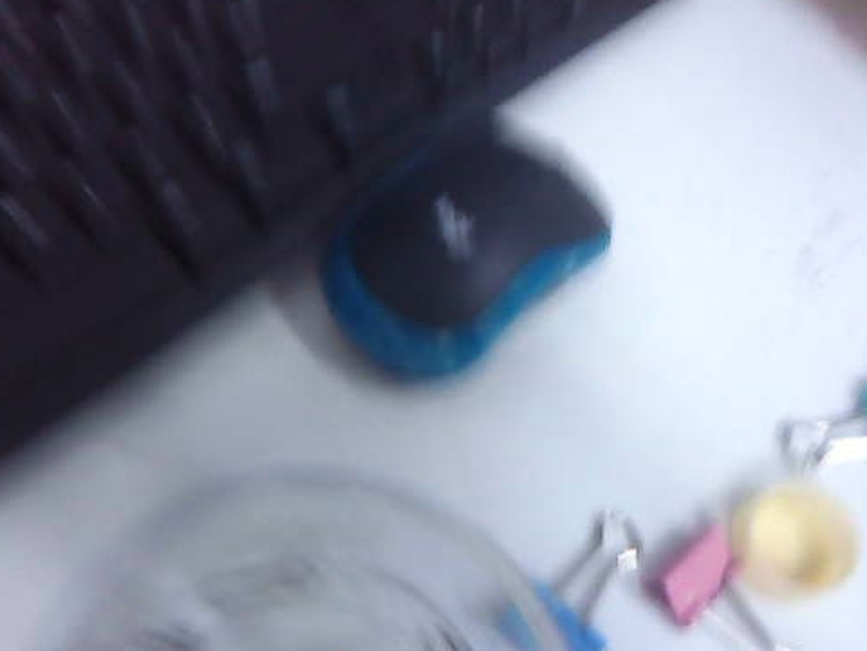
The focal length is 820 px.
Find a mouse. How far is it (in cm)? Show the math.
Location: (463, 235)
Endpoints: (391, 173), (515, 319)
Size in pixels = sqrt((515 - 391)**2 + (319 - 173)**2) = 192 px
True size ~ 5.5 cm
Depth = focal length * true size / size in pixels = 820 * 5.5 / 192 = 23.5 cm
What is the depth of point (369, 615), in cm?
21.2
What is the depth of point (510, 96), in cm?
27.2
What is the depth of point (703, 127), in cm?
29.7
